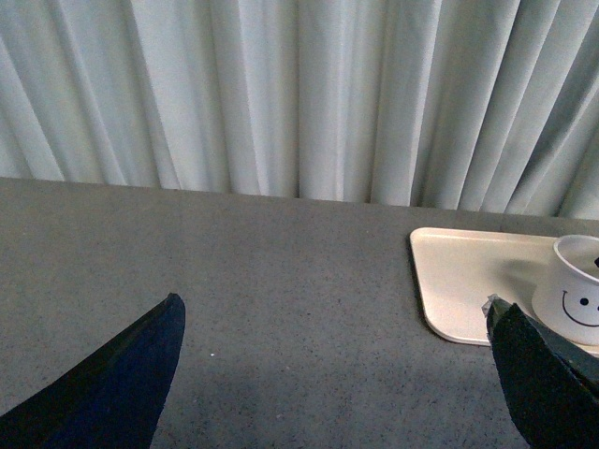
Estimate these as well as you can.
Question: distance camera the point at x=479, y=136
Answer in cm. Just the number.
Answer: 58.7

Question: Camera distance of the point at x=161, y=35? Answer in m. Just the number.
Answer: 0.553

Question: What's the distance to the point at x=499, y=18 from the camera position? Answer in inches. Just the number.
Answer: 18.7

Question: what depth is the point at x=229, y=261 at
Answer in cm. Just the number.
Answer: 52.6

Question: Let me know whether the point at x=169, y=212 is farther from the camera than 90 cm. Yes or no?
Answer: No

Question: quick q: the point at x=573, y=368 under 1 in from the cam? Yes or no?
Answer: No

